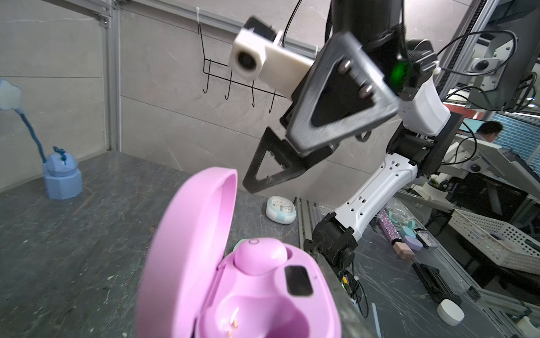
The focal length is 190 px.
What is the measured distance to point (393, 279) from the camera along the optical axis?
0.539m

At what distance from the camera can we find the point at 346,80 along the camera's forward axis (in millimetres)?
130

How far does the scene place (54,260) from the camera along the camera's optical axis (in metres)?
0.353

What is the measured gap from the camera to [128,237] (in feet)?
1.407

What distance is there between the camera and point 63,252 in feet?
1.201

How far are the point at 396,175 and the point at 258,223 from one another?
377 mm

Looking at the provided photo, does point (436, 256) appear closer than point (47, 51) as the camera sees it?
No

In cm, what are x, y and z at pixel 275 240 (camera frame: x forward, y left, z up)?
(8.4, -0.2, -2.9)

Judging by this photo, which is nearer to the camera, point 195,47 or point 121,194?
point 121,194

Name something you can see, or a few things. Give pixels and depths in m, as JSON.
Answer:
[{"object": "charging case", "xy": [264, 294], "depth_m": 0.064}]

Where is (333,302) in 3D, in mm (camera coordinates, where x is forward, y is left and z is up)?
(63, -20, -39)

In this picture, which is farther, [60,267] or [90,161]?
[90,161]

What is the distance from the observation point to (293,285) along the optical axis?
0.214 feet

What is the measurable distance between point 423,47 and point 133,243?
59.2 cm

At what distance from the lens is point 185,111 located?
68.4cm

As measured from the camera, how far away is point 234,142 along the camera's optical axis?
0.710 m

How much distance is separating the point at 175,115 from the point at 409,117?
69.8 cm

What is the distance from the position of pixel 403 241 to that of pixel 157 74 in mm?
1013
